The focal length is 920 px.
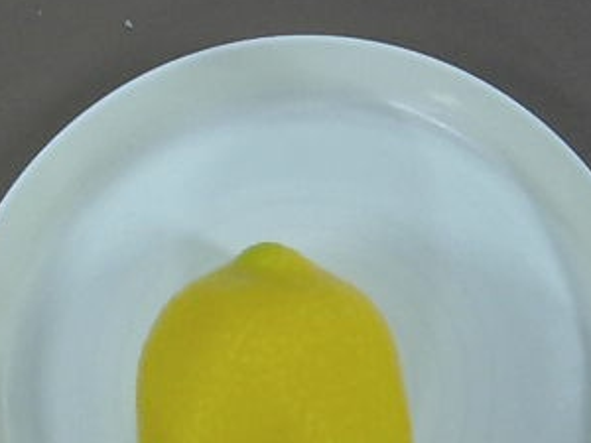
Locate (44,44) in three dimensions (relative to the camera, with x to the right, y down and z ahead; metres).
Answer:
(-0.070, -0.049, 0.250)

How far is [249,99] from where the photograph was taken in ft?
0.805

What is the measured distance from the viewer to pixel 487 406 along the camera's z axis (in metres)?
0.247

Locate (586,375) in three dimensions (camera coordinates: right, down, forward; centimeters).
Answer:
(7.7, 4.1, 24.8)

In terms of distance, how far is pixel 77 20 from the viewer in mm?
251

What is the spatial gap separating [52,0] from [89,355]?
98 mm

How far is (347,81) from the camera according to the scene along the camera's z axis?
0.246 meters

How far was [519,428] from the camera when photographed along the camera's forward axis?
247mm

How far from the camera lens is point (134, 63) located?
25.0 centimetres

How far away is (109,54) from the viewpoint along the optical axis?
25.0cm

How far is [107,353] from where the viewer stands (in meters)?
0.245

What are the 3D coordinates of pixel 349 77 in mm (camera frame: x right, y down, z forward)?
(15, -39, 246)

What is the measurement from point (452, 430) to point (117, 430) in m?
0.089

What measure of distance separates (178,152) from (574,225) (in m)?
0.108

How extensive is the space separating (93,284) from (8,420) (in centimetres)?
4.1

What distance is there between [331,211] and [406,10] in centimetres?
6.0

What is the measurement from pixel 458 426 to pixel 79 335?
103 mm

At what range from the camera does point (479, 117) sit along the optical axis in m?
0.246
